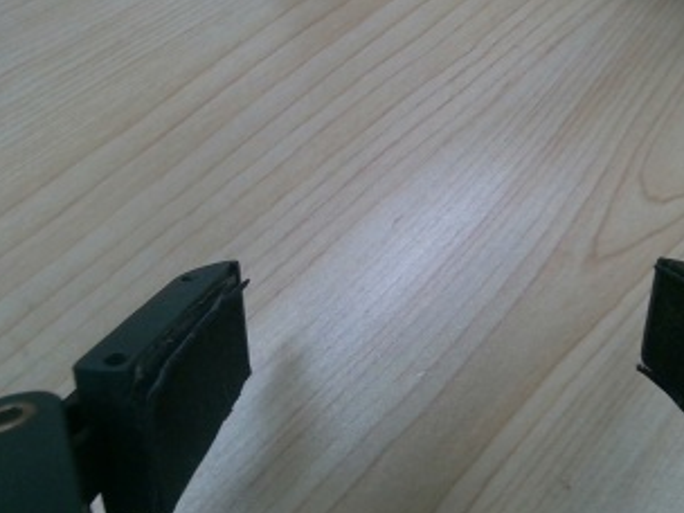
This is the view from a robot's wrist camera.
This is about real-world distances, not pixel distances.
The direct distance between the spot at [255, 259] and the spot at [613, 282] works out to 0.10 meters.
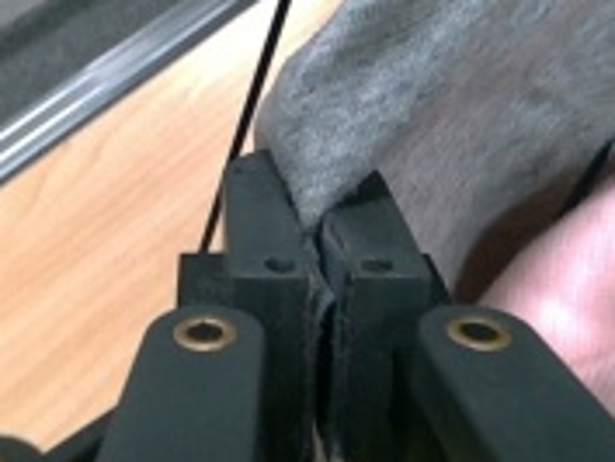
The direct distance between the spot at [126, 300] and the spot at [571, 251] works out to 0.23 meters.
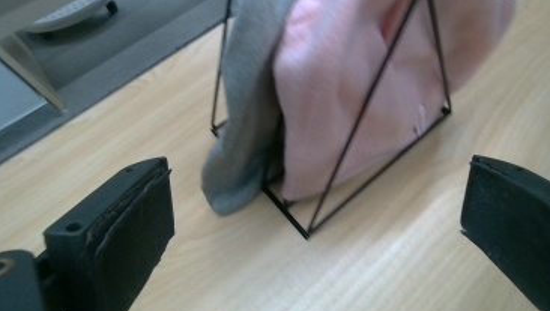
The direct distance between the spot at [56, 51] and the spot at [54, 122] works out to 0.47 meters.
